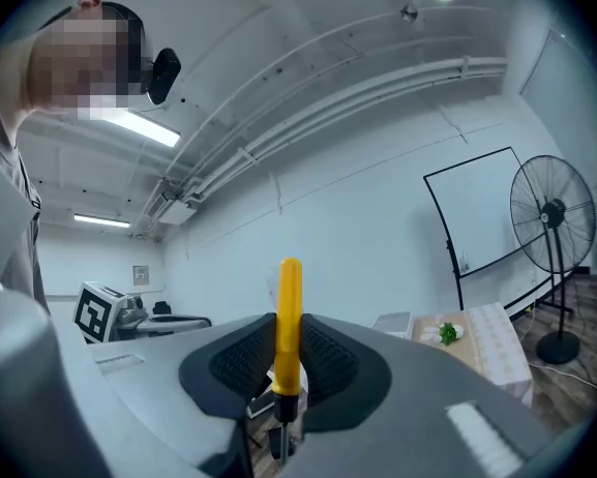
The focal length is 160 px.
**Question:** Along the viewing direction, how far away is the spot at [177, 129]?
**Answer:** 1.67 m.

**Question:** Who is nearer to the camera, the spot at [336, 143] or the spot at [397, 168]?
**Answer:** The spot at [397, 168].

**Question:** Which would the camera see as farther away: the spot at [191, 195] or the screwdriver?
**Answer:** The spot at [191, 195].

